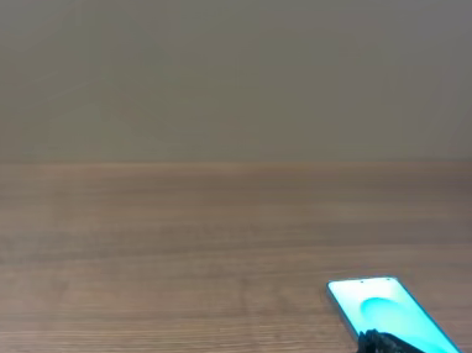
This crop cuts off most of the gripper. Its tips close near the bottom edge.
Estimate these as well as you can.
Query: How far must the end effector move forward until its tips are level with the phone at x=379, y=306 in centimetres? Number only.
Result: 20
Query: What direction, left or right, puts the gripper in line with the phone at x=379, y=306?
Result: right
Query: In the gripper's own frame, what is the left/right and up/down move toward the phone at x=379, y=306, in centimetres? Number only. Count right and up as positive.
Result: [17, -15]
